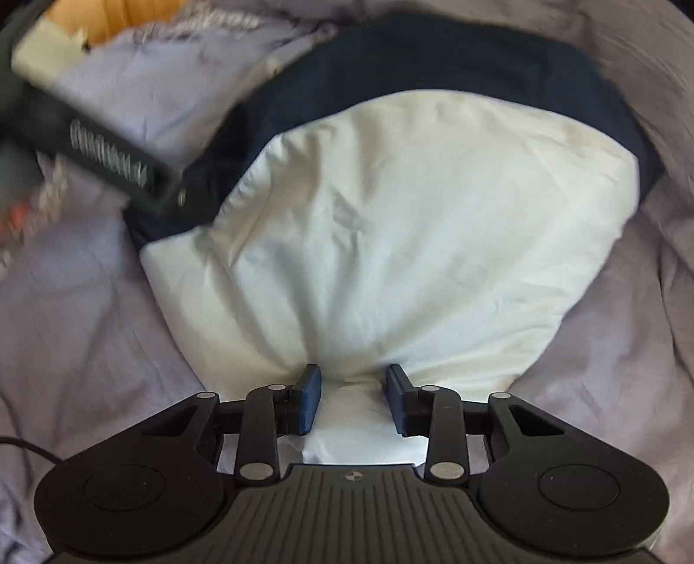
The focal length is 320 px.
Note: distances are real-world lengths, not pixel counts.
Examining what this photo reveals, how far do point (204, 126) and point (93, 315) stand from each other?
0.592 feet

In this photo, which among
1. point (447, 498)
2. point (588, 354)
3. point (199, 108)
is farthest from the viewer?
point (199, 108)

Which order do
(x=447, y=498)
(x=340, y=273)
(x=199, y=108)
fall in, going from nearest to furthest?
(x=447, y=498) → (x=340, y=273) → (x=199, y=108)

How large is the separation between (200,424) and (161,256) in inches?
4.37

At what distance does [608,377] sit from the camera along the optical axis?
154 millimetres

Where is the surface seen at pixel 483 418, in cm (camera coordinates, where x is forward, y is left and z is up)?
(8.2, -3.7, -3.5)

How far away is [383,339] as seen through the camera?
0.12m

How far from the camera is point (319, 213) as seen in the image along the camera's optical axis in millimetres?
121

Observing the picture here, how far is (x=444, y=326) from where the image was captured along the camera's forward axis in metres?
0.13

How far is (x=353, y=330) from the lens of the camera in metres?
0.12

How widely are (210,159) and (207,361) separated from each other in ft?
0.43

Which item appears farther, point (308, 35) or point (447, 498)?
point (308, 35)

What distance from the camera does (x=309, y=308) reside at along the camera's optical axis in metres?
0.12

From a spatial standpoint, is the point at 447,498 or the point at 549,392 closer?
the point at 447,498

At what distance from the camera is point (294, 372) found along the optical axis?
0.13 m

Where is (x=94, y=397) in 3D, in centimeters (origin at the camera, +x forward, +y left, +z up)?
(13.9, 15.3, -6.0)

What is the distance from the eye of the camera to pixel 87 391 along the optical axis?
140 millimetres

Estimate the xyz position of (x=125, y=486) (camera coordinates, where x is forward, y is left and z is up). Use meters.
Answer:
(0.042, 0.043, -0.037)

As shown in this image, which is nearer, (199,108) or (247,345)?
(247,345)

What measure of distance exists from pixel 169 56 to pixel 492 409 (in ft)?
1.68

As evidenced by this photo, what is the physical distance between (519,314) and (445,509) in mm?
118

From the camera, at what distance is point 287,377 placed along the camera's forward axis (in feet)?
0.41

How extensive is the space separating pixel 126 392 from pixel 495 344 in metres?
0.20
